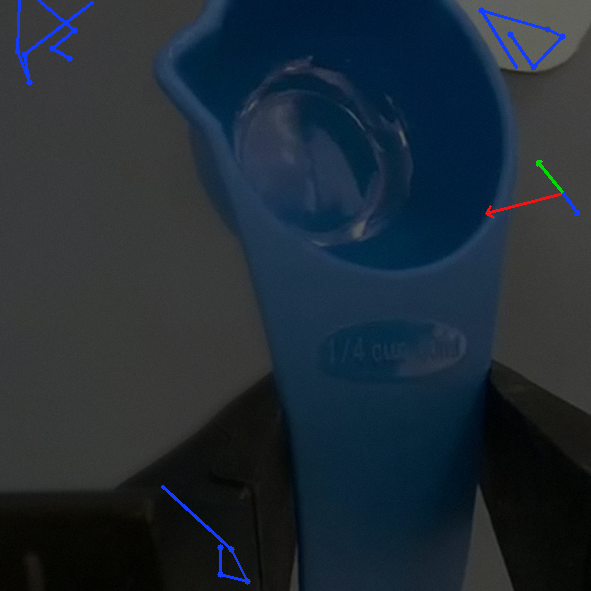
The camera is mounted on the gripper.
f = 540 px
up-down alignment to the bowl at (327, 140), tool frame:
Up: 4.7 centimeters.
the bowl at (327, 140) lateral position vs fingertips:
Left: 1.6 centimeters.
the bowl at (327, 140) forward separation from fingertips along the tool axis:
1.7 centimeters.
